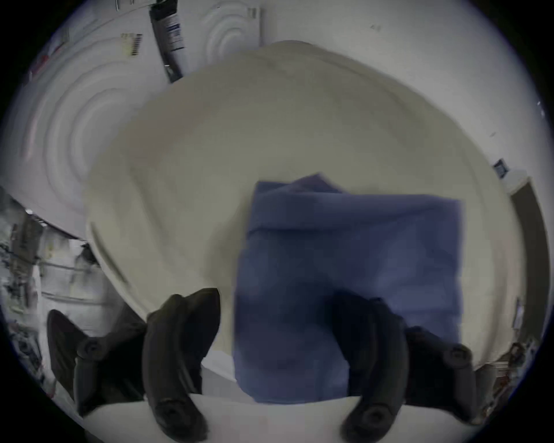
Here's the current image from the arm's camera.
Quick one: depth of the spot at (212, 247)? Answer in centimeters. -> 17.1 centimeters
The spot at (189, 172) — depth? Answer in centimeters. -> 18.8 centimeters
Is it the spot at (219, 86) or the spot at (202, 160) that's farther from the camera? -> the spot at (219, 86)
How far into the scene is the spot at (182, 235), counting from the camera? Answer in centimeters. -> 17.3 centimeters
